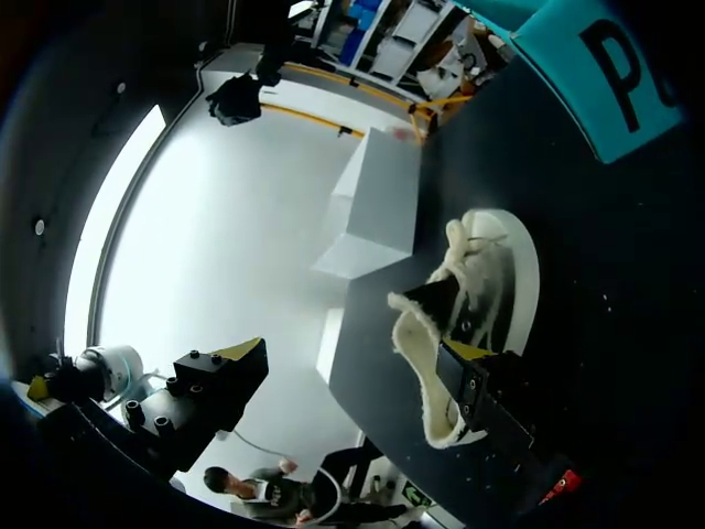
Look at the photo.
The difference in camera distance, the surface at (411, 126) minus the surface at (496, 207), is one thousand seven hundred six millimetres.
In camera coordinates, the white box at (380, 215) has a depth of four hundred forty-six millimetres.
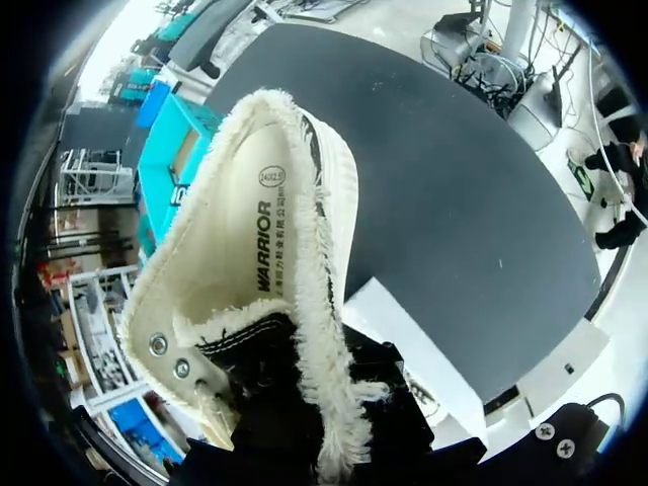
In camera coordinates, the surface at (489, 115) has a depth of two hundred forty-four millimetres.
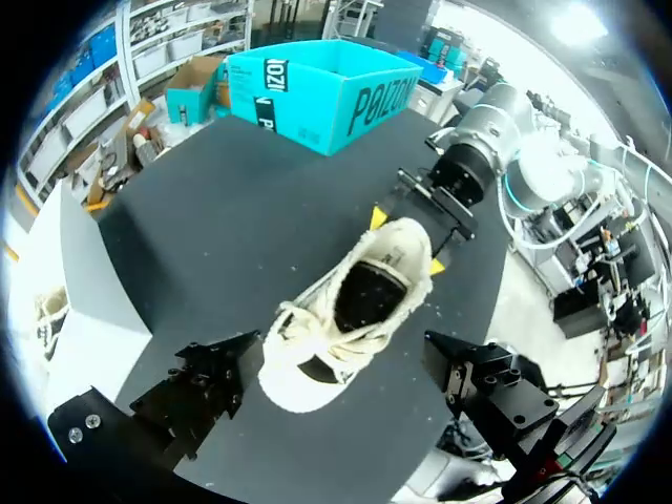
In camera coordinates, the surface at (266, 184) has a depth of three hundred thirteen millimetres.
